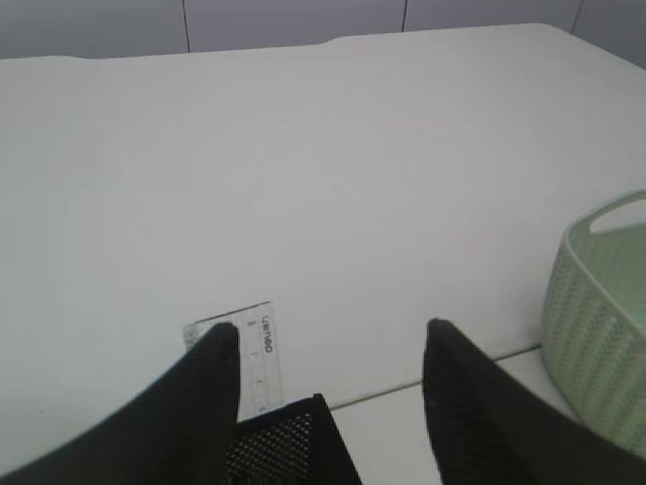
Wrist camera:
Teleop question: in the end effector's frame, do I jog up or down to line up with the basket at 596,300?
down

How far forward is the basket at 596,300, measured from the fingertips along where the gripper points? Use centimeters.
11.7 cm

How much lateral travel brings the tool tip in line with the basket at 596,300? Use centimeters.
13.1 cm to the right

